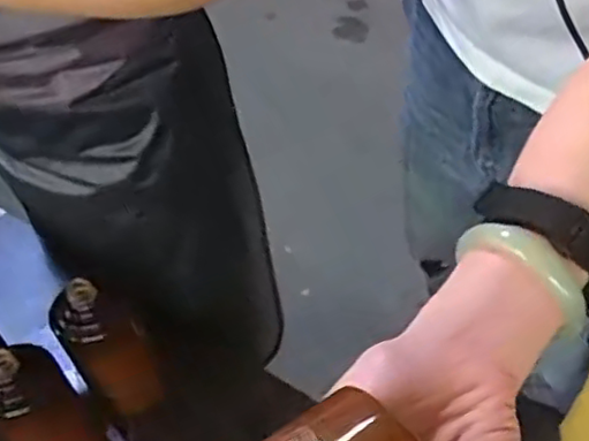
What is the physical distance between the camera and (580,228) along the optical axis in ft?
1.150

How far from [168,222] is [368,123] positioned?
1.715 m

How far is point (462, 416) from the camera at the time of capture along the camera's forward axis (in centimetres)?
29.4

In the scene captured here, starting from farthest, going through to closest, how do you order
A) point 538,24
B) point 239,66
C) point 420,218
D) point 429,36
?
1. point 239,66
2. point 420,218
3. point 429,36
4. point 538,24

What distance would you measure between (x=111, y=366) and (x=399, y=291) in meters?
0.825

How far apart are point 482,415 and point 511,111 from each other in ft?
1.416

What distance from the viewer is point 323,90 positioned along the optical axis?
2419 mm

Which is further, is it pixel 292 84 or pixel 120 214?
pixel 292 84

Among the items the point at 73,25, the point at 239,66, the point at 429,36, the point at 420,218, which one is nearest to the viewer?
the point at 73,25

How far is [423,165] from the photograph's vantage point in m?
0.892

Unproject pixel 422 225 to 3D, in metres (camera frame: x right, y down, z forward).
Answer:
(0.178, 0.006, 1.013)

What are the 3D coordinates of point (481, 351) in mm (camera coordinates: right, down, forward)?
(82, 57, 312)

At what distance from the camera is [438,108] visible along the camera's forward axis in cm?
79.1

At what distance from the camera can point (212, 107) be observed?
2.569 feet

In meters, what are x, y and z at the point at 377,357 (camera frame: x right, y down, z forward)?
(0.036, 0.059, 0.314)

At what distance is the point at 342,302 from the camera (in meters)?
1.584

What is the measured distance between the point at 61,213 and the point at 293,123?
1606 millimetres

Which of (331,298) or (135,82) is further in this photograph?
(331,298)

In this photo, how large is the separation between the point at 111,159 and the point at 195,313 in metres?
0.245

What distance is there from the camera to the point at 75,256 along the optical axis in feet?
2.921

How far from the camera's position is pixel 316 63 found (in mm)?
2391

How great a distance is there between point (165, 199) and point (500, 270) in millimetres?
528
